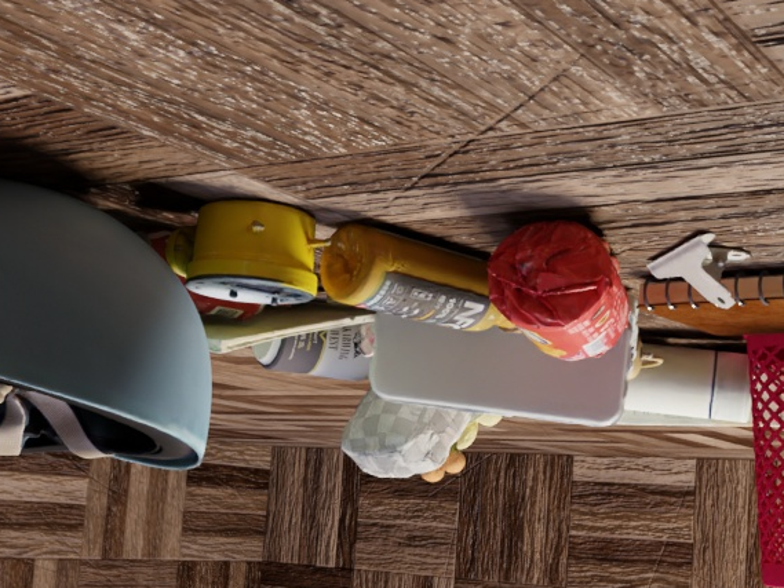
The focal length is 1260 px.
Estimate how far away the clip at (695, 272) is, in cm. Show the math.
Endpoints: (646, 264), (735, 305)
Physical size: about 6.5 cm
Size in pixels = sqrt((735 - 646)^2 + (305 - 264)^2) = 98 px
Depth = focal length * physical size / size in pixels = 1260 * 6.5 / 98 = 83.6 cm
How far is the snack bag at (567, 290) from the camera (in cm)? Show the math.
Endpoints: (488, 290), (627, 290)
Physical size: about 9.0 cm
Size in pixels = 627 - 488 = 139 px
Depth = focal length * physical size / size in pixels = 1260 * 9.0 / 139 = 81.6 cm
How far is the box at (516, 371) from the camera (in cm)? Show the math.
Endpoints: (370, 359), (627, 385)
Physical size: about 20.2 cm
Size in pixels = sqrt((627 - 370)^2 + (385 - 359)^2) = 258 px
Depth = focal length * physical size / size in pixels = 1260 * 20.2 / 258 = 98.7 cm
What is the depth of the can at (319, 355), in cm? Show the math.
Endpoints: (255, 359), (372, 347)
Physical size: about 10.7 cm
Size in pixels = sqrt((372 - 255)^2 + (359 - 347)^2) = 118 px
Depth = focal length * physical size / size in pixels = 1260 * 10.7 / 118 = 114.3 cm
